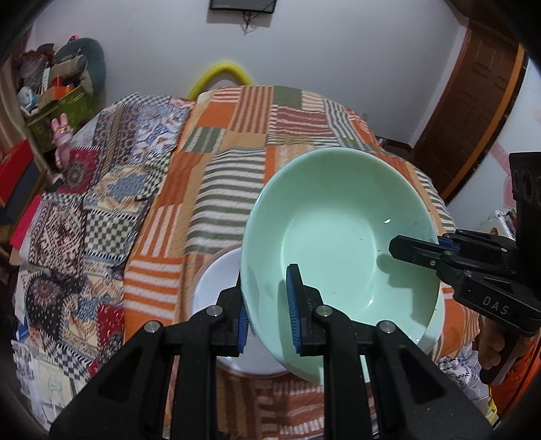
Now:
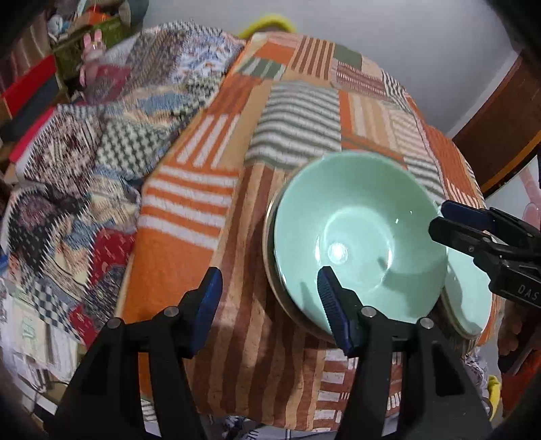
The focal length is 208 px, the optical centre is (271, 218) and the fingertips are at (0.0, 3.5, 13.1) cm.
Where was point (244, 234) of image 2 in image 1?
[186, 308]
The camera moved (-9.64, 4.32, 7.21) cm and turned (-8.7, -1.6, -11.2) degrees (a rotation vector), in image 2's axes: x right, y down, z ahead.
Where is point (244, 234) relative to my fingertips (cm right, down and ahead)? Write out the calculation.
In image 1: (186, 308)
Lens distortion: too large to triangulate
Estimated depth ≈ 18.4 cm
Right of the camera = (x − centre x) × depth / focal length = (244 − 271) × 18.4 / 208 = -2.4 cm
Down from the camera = (y − centre y) × depth / focal length = (234 − 218) × 18.4 / 208 = 1.4 cm
From the fingertips = (right, down, depth) − fingertips = (-2.4, 1.4, 18.4) − (0.0, 3.5, 13.1) = (-2.4, -2.1, 5.3) cm
Would closing now pinch that exact spot? no
